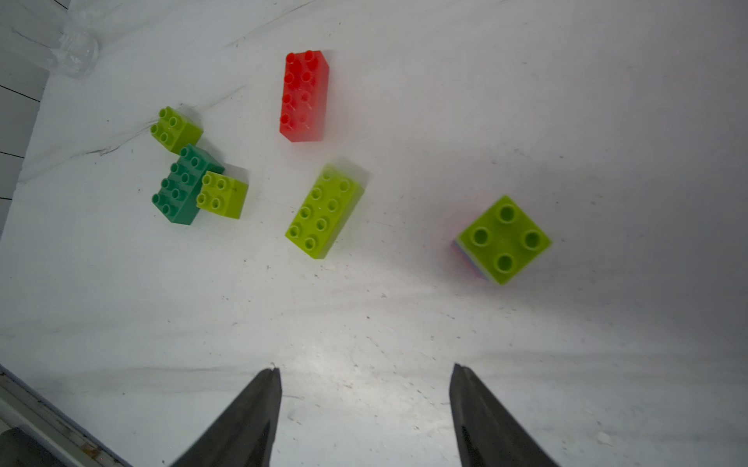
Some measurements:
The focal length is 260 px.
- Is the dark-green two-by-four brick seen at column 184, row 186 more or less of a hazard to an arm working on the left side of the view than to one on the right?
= more
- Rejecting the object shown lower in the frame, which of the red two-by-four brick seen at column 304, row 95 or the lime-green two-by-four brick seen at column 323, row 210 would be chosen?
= the red two-by-four brick
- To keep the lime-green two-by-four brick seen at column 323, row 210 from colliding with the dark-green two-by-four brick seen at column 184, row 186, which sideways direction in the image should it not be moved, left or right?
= left
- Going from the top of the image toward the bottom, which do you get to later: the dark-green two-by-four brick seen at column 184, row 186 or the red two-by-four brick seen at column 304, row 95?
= the dark-green two-by-four brick
